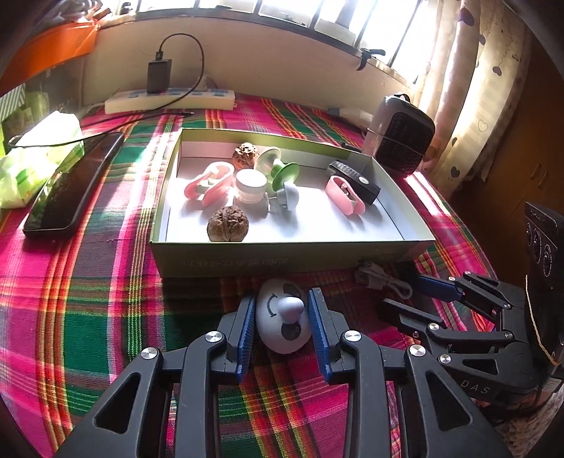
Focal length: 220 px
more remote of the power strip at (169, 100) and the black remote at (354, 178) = power strip
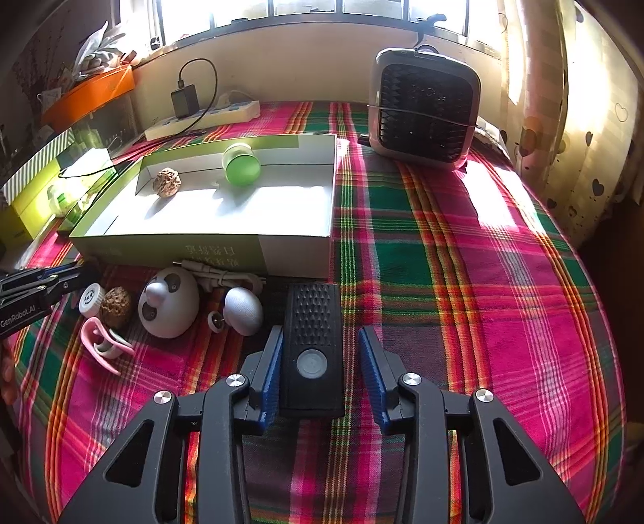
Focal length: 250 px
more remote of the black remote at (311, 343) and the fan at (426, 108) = fan
